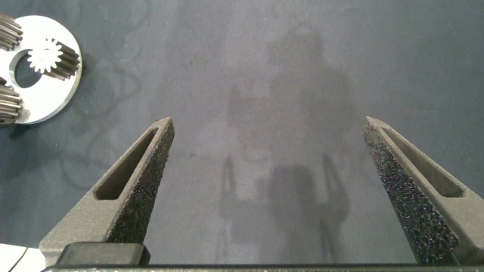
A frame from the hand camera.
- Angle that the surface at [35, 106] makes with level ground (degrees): 1°
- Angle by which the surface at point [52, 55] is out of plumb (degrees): 85°
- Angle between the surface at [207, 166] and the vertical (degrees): 90°
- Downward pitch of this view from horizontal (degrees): 80°
